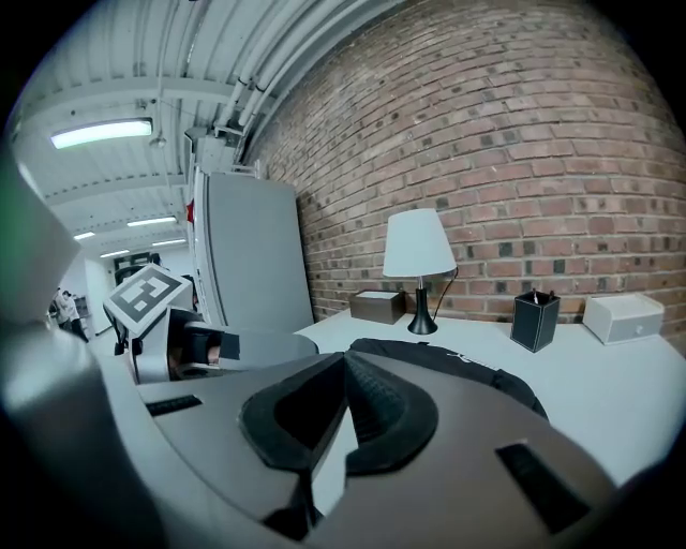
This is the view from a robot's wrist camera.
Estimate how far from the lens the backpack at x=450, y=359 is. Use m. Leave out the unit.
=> 0.248
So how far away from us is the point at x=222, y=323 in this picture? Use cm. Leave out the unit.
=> 64.2
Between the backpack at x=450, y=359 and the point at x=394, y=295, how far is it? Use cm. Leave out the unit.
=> 38.4
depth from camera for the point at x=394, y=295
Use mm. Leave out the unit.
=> 625
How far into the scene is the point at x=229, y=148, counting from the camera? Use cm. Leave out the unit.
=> 150.1
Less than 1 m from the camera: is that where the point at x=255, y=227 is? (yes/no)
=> yes
